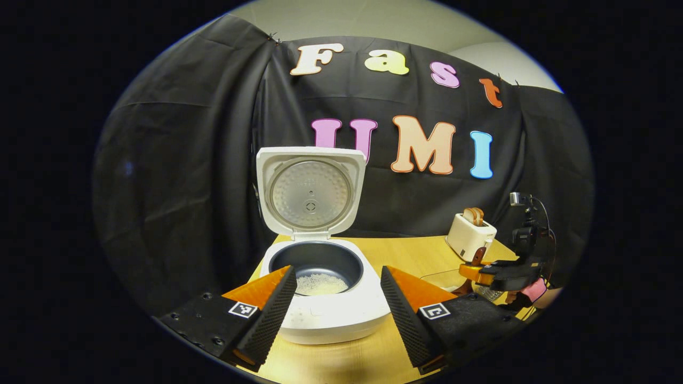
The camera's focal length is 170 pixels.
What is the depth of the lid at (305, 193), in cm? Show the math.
Real size ≈ 23.1 cm
Edges: (259, 193), (360, 193)
Size in pixels = 360 - 259 = 101 px
Distance = focal length × real size / size in pixels = 170 × 23.1 / 101 = 38.9 cm
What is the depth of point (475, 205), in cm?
70.3
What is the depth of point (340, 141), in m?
0.735
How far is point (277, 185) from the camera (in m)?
0.350
